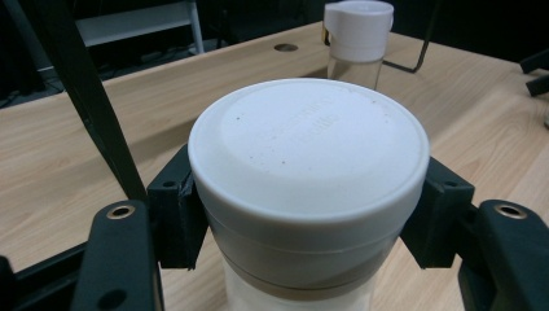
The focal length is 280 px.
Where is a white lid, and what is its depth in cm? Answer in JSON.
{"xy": [310, 147], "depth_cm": 7.3}
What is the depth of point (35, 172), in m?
0.319
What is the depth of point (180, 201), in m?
0.075
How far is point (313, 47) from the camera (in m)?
0.631
